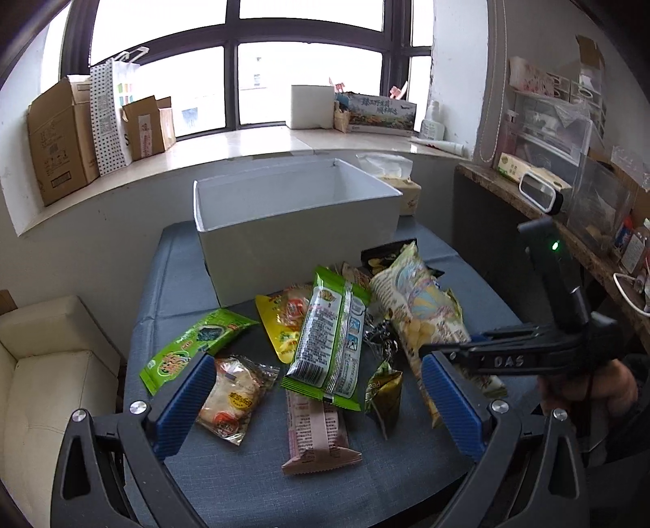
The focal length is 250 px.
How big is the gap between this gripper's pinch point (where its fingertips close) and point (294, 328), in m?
0.130

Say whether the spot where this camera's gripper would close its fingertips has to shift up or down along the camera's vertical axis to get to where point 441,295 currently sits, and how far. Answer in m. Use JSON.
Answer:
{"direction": "up", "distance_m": 0.021}

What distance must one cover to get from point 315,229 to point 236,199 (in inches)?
8.31

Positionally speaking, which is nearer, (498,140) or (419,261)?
(419,261)

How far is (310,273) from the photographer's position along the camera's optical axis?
35.7cm

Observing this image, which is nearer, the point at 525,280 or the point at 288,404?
the point at 288,404

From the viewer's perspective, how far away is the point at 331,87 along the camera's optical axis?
0.700 metres

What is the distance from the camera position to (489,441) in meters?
0.051

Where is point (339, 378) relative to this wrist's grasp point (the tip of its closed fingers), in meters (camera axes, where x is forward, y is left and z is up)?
(0.086, -0.017, -0.054)

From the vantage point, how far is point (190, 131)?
31.83 inches

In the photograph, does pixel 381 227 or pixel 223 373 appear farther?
pixel 381 227

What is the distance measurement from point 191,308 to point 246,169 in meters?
0.331

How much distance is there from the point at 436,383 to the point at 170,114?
107.2 cm

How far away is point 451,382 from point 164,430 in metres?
0.107

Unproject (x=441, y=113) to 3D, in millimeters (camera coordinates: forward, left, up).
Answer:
(690, -447, 623)

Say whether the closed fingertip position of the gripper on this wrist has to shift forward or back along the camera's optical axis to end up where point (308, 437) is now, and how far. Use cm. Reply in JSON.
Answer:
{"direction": "forward", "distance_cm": 5.2}

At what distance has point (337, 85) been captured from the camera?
78.3 centimetres

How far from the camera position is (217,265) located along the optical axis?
0.911 ft

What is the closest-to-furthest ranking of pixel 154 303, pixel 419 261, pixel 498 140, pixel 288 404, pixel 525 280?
pixel 288 404, pixel 419 261, pixel 154 303, pixel 498 140, pixel 525 280

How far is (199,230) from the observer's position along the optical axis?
24.6 centimetres

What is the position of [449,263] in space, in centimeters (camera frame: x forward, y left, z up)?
(41.7, -23.9, 3.3)

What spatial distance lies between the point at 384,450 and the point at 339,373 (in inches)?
3.60

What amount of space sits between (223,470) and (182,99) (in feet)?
3.821

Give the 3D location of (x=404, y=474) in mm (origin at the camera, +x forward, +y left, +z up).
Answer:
(173, -79, -181)

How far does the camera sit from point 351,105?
0.710 meters

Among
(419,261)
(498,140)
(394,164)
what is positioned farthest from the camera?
(498,140)

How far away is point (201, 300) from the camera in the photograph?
1.084 feet
